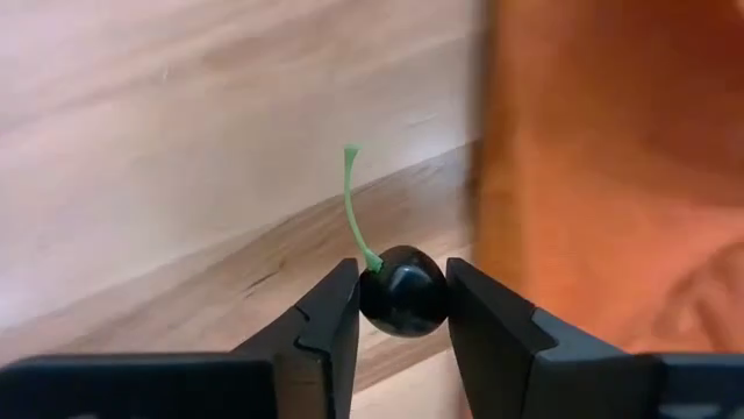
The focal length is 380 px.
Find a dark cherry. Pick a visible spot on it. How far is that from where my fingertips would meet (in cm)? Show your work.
Where the fingertips would meet: at (409, 278), depth ≈ 11.0 cm
Dark cherry: at (401, 291), depth ≈ 9.7 cm
Forward = object depth - fingertip depth = 9.7 - 11.0 = -1.3 cm
Right of the fingertips ≈ -0.3 cm
Down from the fingertips ≈ 0.1 cm
Total distance = sqrt(forward^2 + right^2 + down^2) = sqrt((-1.3)^2 + (-0.3)^2 + 0.1^2) = 1.3 cm
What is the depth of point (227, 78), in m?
0.144
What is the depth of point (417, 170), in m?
0.165
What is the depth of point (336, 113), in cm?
15.4
